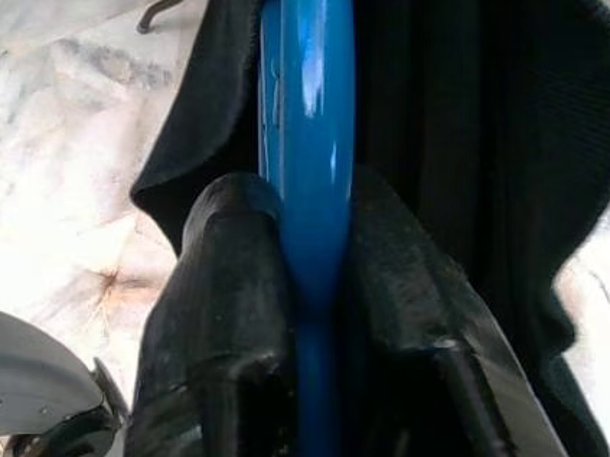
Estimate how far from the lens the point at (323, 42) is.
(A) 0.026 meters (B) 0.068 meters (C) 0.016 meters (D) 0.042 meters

(B) 0.068 meters

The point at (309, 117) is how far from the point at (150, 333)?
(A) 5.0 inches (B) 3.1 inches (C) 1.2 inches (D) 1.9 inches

(C) 1.2 inches

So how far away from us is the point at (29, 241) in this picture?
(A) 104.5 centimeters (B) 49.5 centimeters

(A) 104.5 centimeters

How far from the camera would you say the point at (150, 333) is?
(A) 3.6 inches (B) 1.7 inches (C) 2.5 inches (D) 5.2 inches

(C) 2.5 inches

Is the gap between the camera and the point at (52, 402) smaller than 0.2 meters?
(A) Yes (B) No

(B) No

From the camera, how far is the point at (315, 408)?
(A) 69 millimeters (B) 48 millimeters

(A) 69 millimeters

